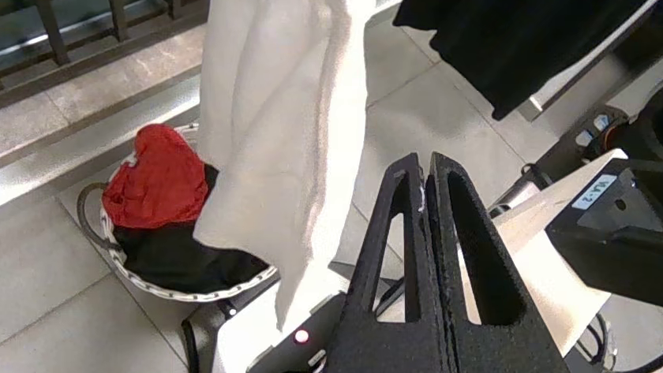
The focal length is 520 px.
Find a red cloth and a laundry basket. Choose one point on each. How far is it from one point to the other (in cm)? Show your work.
Red cloth: at (158, 188), depth ≈ 93.1 cm
Laundry basket: at (252, 282), depth ≈ 95.5 cm
Offset across the image ≈ 24.1 cm
Depth offset = 95.5 - 93.1 = 2.4 cm
Total distance = √(offset across the image² + depth offset²) = √(24.1² + 2.4²) = 24.2 cm
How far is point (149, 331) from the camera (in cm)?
113.1
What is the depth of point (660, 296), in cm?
26.6
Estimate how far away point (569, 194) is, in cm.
33.4
